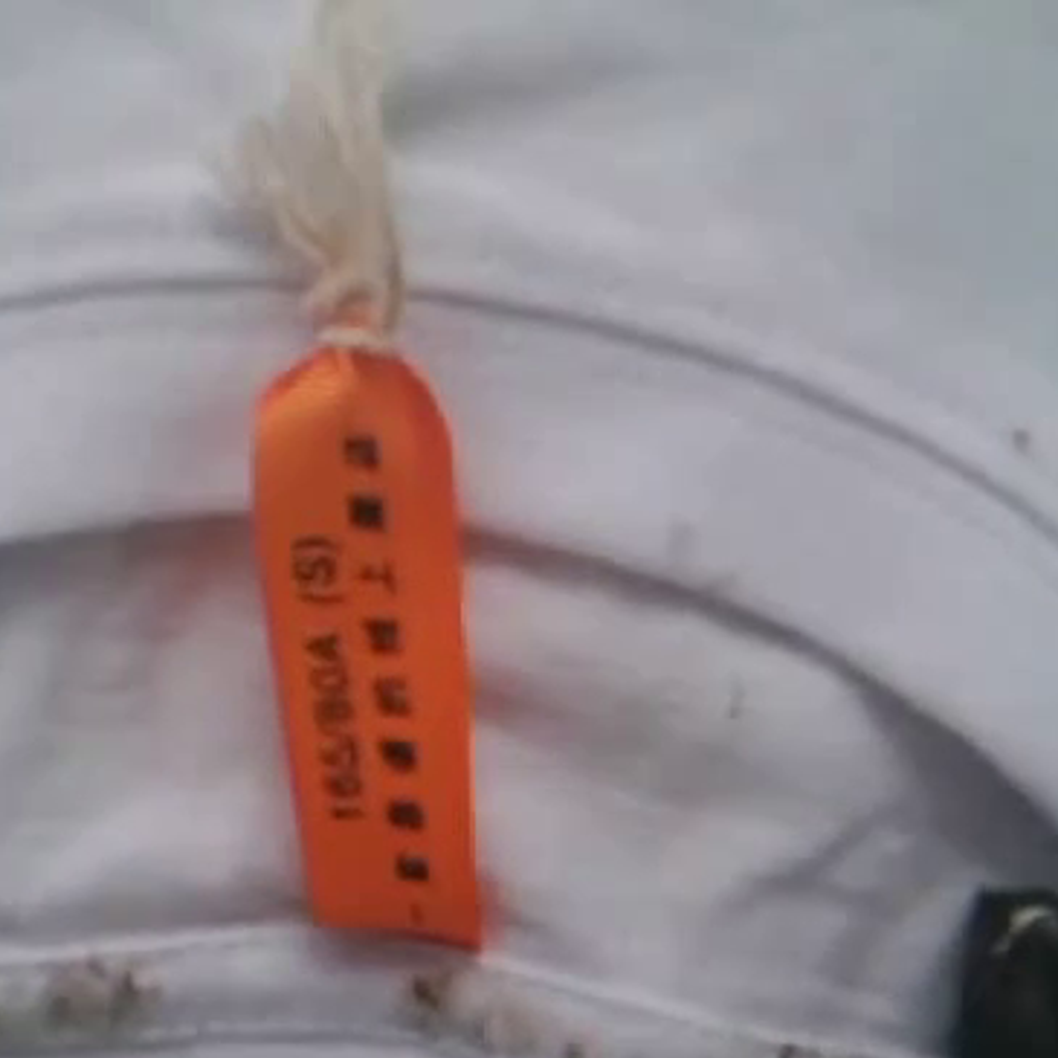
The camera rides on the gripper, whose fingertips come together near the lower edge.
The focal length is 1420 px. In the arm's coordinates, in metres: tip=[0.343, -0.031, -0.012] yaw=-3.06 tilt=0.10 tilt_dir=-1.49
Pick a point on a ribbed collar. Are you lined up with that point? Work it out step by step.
Ribbed collar: at (413, 1015)
Spot straight below the gripper: (395, 995)
Gap right in the image ≈ 0.002 m
Gap up in the image ≈ -0.002 m
Image right, in the arm's axes = (cos(yaw), sin(yaw)) = (cos(-3.06), sin(-3.06)) = (-0.997, -0.082)
Image up, in the arm's axes = (-sin(yaw), cos(yaw)) = (0.082, -0.997)
Move = gap right × image right + gap up × image up = 0.002 × (-0.997, -0.082) + (-0.002) × (0.082, -0.997) = (-0.002, 0.002) m
Goal = tip + move = (0.343, -0.031) + (-0.002, 0.002) = (0.341, -0.029) m
Length of the move = √((-0.002)² + 0.002²) = 0.003 m
Lined up (within 0.02 m)? 0.003 < 0.02, so yes
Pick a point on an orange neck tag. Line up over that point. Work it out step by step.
Orange neck tag: at (375, 647)
Spot straight below the gripper: (395, 995)
Gap right in the image ≈ -0.001 m
Gap up in the image ≈ 0.031 m
Image right, in the arm's axes = (cos(yaw), sin(yaw)) = (cos(-3.06), sin(-3.06)) = (-0.997, -0.082)
Image up, in the arm's axes = (-sin(yaw), cos(yaw)) = (0.082, -0.997)
Move = gap right × image right + gap up × image up = -0.001 × (-0.997, -0.082) + 0.031 × (0.082, -0.997) = (0.004, -0.031) m
Goal = tip + move = (0.343, -0.031) + (0.004, -0.031) = (0.347, -0.062) m
Length of the move = √(0.004² + (-0.031)²) = 0.031 m
Already lined up (within 0.02 m)? 0.031 ≥ 0.02, so no
